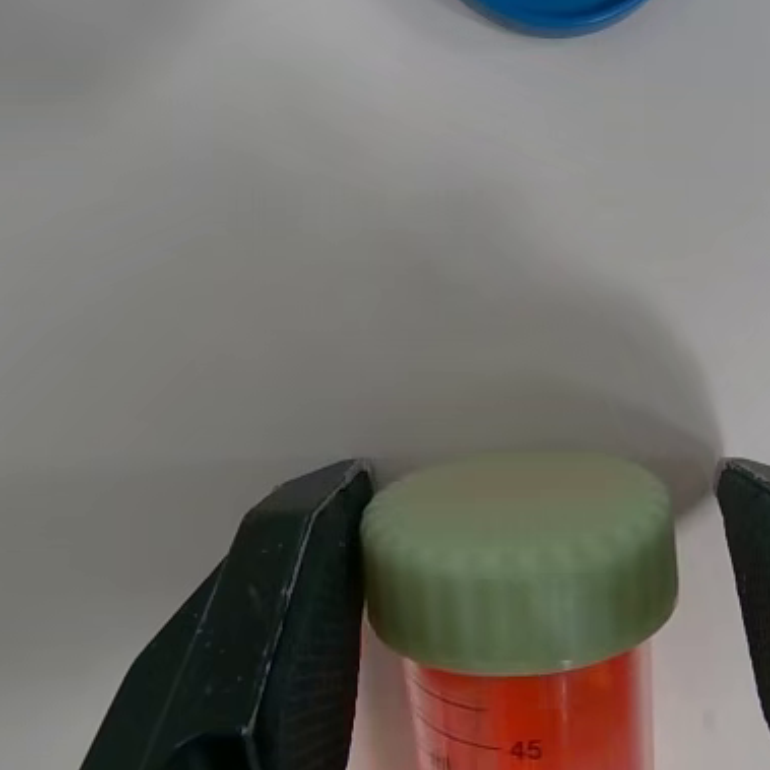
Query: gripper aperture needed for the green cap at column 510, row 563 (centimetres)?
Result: Approximately 3.5 centimetres.
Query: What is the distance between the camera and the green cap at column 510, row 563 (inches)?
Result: Approximately 3.2 inches.
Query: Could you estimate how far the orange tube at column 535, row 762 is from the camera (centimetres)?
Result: Approximately 8.9 centimetres.
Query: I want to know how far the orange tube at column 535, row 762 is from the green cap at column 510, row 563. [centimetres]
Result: Approximately 2.5 centimetres.
